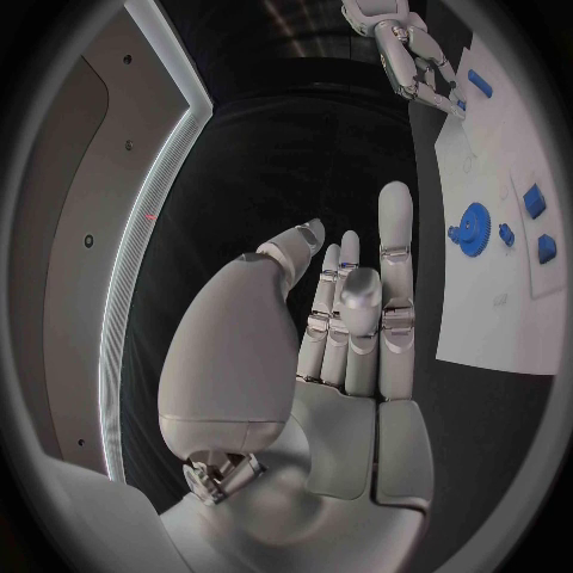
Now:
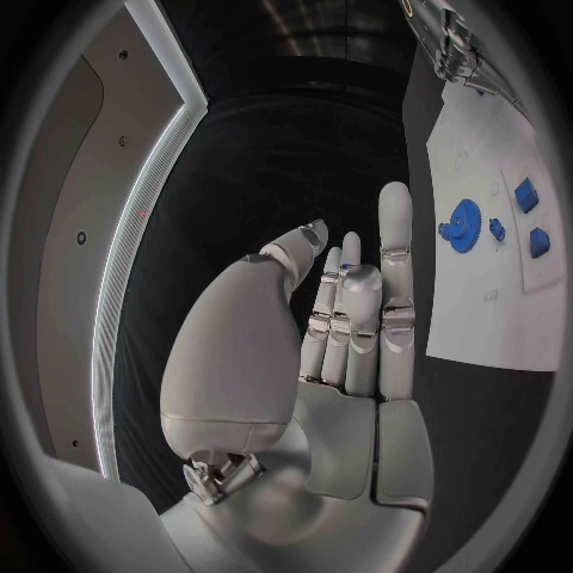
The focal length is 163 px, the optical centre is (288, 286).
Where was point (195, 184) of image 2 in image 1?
[201, 186]
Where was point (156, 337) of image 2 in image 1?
[164, 338]
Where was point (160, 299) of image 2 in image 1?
[167, 300]
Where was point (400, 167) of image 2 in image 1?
[408, 167]
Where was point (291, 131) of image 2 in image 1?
[297, 132]
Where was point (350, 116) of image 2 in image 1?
[356, 116]
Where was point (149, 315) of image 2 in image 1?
[156, 317]
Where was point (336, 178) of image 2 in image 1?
[342, 179]
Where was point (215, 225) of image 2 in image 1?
[222, 227]
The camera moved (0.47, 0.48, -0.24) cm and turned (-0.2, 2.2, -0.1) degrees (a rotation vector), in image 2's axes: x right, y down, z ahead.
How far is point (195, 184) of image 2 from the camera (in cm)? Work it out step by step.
In image 1: (201, 186)
Lens distortion: too large to triangulate
Depth ~ 87.7 cm
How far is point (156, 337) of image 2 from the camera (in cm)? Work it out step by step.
In image 1: (164, 338)
Lens distortion: too large to triangulate
Depth ~ 74.1 cm
